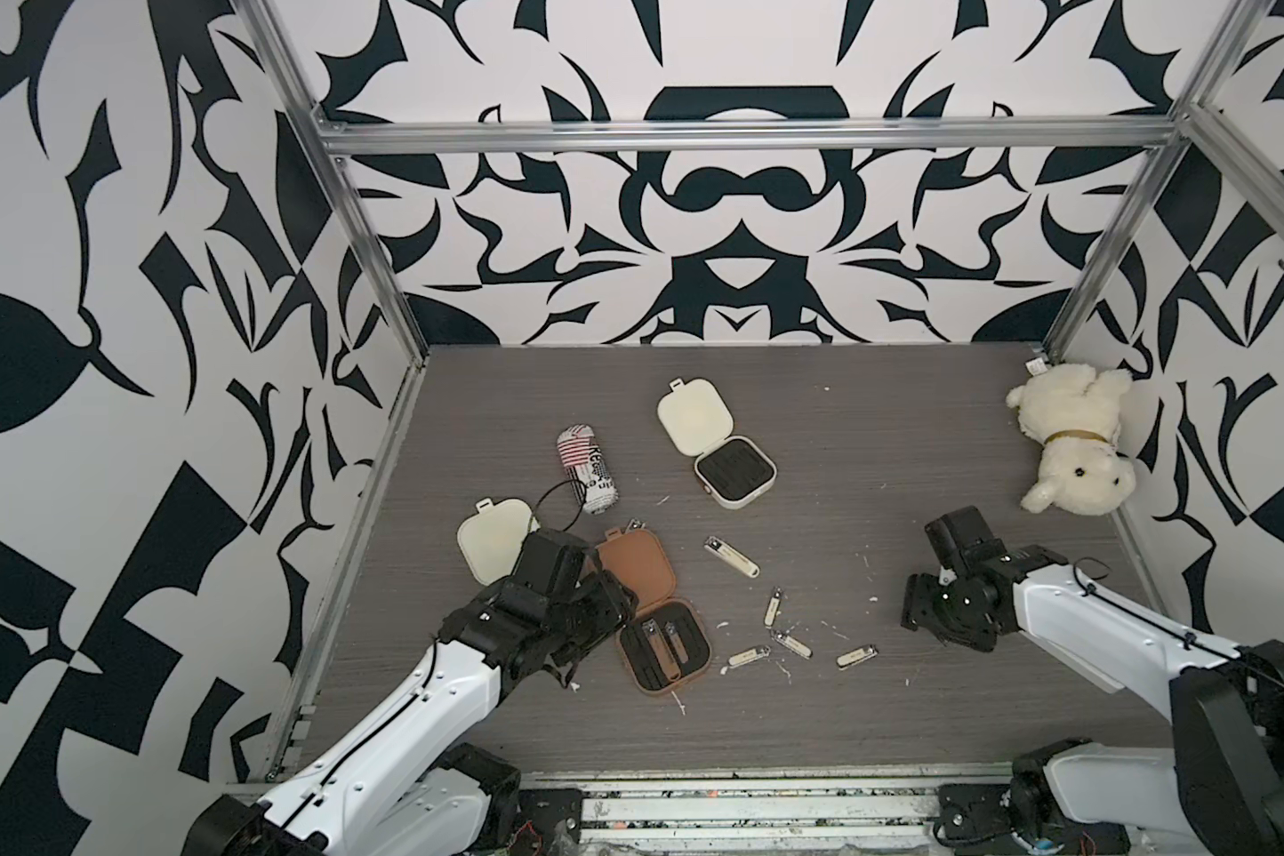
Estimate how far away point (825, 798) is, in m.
0.782
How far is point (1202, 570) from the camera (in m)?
0.916
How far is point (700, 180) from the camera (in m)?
1.022
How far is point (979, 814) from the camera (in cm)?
75.7
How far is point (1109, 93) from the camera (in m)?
0.922
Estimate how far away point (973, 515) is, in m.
0.739
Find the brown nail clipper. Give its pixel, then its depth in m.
(650, 628), 0.882 m
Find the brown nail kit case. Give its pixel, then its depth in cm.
(664, 649), 86.7 cm
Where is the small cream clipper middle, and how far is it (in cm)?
(797, 645), 88.0 cm
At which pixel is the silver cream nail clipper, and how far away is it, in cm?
(731, 556), 96.4 cm
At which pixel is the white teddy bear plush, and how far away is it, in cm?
(1071, 411), 103.0 cm
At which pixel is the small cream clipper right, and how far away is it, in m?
(855, 656), 0.871 m
